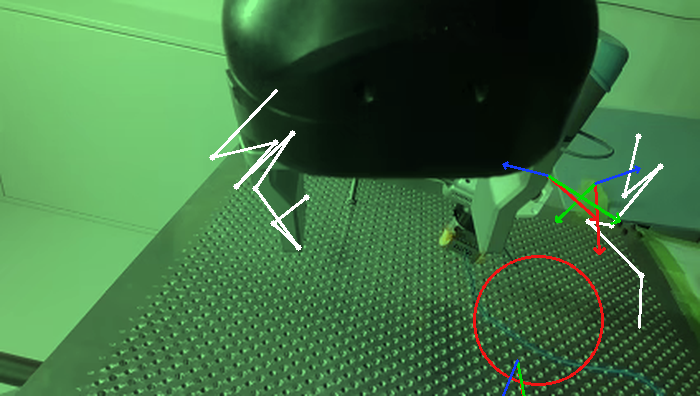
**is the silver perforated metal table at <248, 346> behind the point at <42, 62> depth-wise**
No

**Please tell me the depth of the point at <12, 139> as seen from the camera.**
Approximately 1.66 meters

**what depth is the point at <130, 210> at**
Approximately 1.75 meters

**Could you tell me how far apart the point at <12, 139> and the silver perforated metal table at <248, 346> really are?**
Approximately 1.54 meters

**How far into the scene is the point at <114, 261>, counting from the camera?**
Approximately 1.71 meters

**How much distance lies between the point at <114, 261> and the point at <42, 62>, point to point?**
Approximately 0.66 meters

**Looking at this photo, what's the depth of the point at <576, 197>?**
Approximately 1.06 meters

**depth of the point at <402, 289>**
Approximately 0.71 meters

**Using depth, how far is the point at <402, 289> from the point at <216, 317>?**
Approximately 0.25 meters

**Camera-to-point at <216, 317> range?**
Approximately 0.60 meters

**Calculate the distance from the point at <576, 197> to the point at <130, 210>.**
Approximately 1.42 meters

